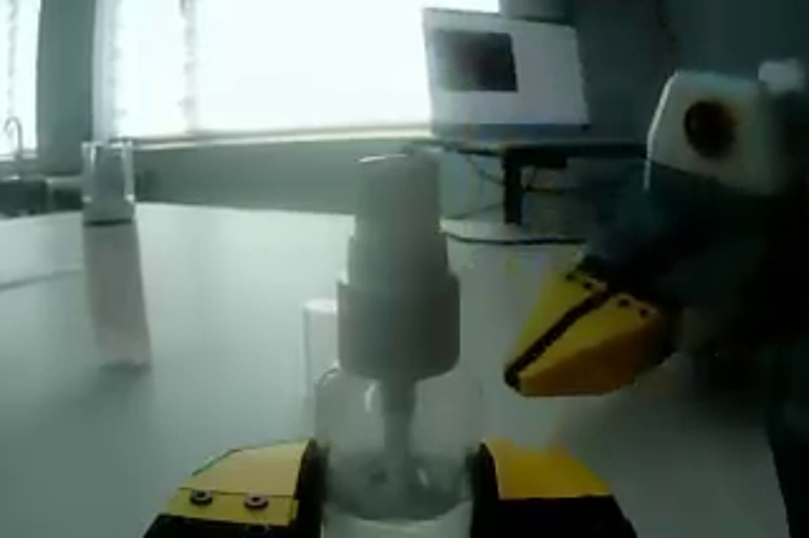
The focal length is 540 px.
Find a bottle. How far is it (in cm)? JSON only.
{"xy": [395, 410], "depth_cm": 8.8}
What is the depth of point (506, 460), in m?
0.10
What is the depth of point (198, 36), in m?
1.83
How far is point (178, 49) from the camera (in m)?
1.88
